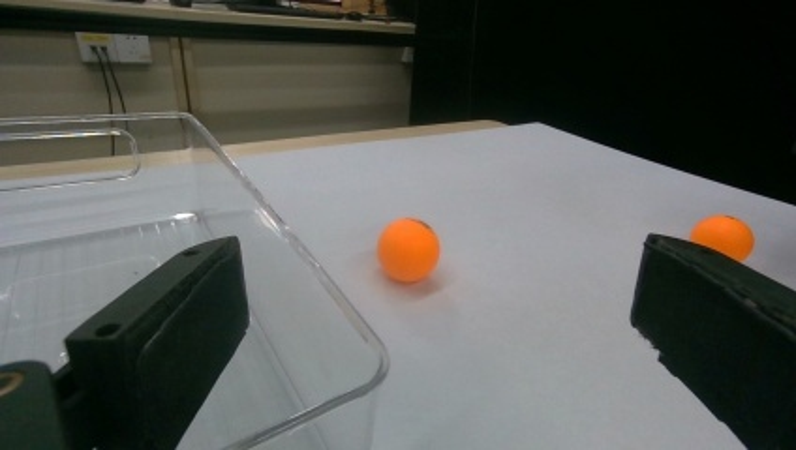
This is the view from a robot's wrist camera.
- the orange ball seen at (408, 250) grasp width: 3.8 cm
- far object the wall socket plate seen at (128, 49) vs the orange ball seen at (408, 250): the wall socket plate
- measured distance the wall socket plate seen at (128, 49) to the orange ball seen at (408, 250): 133.4 cm
